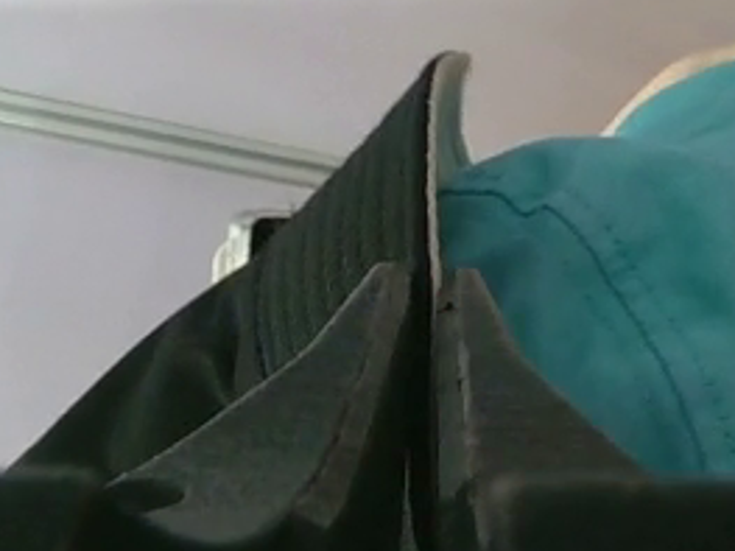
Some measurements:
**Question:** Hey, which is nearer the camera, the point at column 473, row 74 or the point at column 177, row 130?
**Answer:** the point at column 473, row 74

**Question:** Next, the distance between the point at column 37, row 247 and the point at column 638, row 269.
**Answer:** 95.0 cm

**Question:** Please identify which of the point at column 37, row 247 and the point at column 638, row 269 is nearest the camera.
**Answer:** the point at column 638, row 269

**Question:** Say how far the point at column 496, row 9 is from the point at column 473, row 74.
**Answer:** 11.2 cm

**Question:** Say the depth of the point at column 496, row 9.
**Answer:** 66.2 cm

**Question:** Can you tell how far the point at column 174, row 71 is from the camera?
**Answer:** 89.2 cm

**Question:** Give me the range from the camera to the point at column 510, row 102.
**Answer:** 81.7 cm

